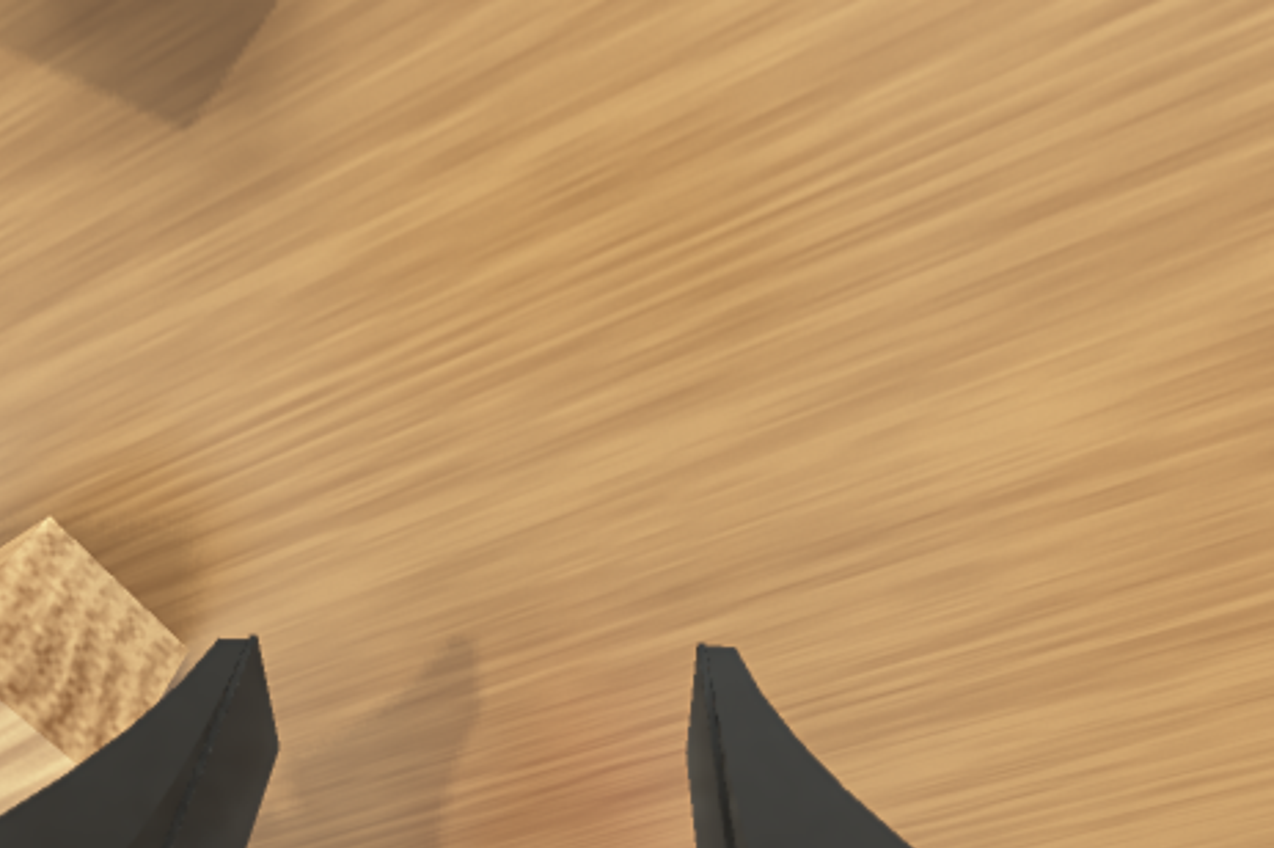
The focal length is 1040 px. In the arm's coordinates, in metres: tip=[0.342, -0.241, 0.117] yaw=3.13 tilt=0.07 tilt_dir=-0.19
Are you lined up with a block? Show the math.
Block: pixel (9, 681)
Spot straight below the gripper: (533, 459)
Gap right in the image: about -0.075 m
Gap up in the image: about -0.025 m
Image right, in the arm's axes = (cos(yaw), sin(yaw)) = (cos(3.13), sin(3.13)) = (-1.000, 0.012)
Image up, in the arm's axes = (-sin(yaw), cos(yaw)) = (-0.012, -1.000)
Move = gap right * image right + gap up * image up = -0.075 * (-1.000, 0.012) + (-0.025) * (-0.012, -1.000) = (0.075, 0.024) m
Target = tip + move = (0.342, -0.241) + (0.075, 0.024) = (0.417, -0.217) m
Distance to move = sqrt(0.075^2 + 0.024^2) = 0.079 m
Lined up (within 0.02 m)? 0.079 >= 0.02, so no
